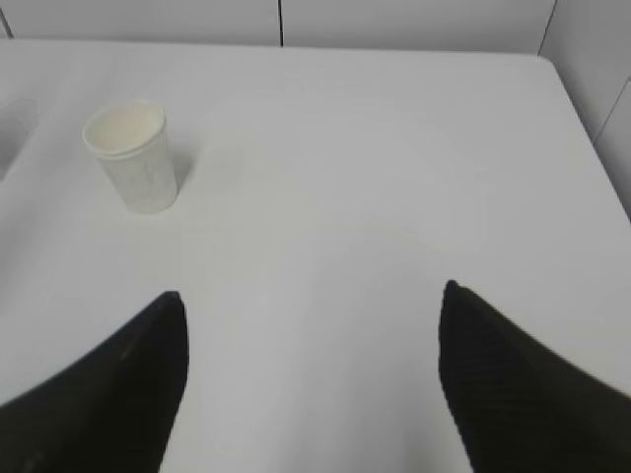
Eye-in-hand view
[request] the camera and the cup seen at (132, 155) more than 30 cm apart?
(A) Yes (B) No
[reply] (A) Yes
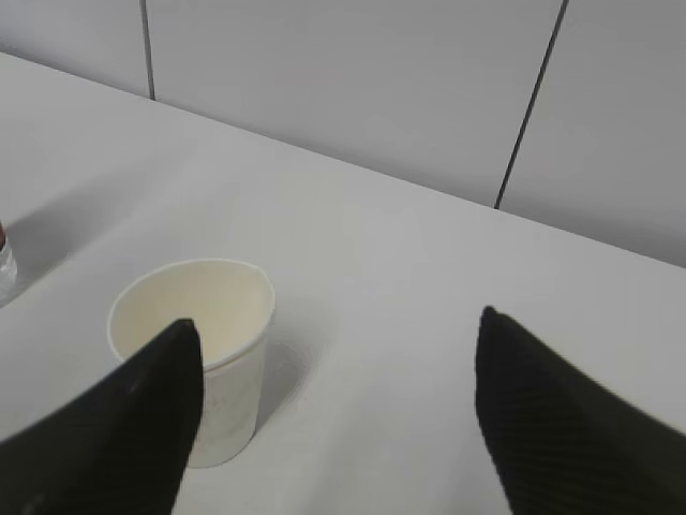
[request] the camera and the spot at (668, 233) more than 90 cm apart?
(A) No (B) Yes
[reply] (A) No
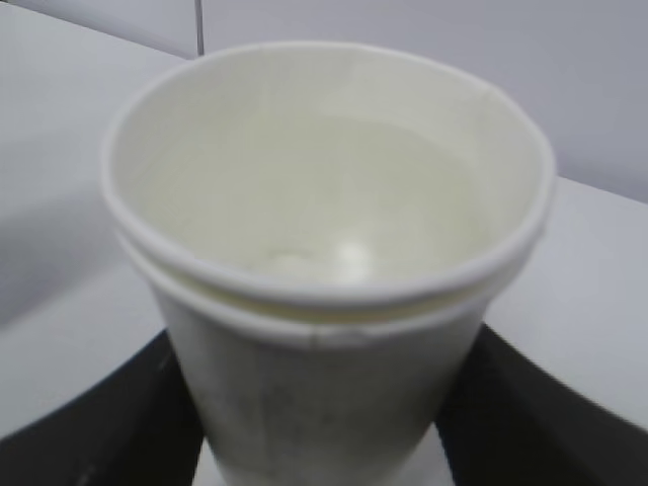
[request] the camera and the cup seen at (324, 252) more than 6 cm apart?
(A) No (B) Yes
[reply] (B) Yes
